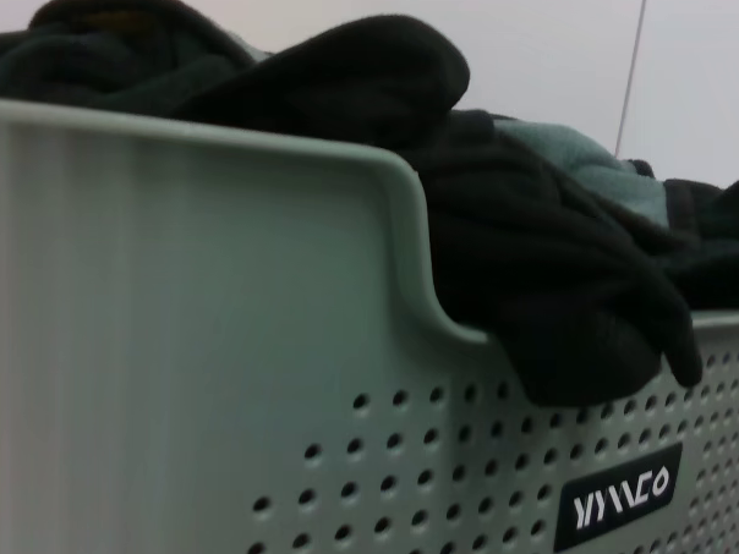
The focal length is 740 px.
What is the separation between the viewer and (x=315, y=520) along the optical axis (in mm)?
154

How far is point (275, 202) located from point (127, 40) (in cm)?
14.5

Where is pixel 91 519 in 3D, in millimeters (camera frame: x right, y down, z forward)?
(-49, 43, 131)

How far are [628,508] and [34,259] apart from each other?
0.174m

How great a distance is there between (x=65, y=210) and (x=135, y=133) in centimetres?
1.7

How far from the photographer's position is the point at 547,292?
0.153m

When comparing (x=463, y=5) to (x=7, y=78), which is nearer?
(x=7, y=78)

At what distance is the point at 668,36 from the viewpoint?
57.6cm

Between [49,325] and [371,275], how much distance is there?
5.9 cm

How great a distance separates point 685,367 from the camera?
0.170 metres

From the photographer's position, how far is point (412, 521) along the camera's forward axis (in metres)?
0.171

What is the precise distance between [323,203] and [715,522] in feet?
0.651

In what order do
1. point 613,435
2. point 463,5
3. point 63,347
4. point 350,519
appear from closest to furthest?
point 63,347
point 350,519
point 613,435
point 463,5

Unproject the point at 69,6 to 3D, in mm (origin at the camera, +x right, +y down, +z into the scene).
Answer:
(-105, -95, 261)

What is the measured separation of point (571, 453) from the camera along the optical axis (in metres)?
0.196

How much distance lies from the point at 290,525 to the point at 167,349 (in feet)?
0.157

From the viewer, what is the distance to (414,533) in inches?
6.69

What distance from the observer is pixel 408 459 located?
0.538ft

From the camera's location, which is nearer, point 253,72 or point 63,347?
point 63,347

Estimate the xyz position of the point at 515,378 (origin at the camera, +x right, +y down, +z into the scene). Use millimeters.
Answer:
(34, 24, 176)

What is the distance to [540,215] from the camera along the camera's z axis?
150 millimetres

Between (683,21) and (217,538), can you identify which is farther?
(683,21)

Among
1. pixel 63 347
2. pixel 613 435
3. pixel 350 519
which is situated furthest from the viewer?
pixel 613 435
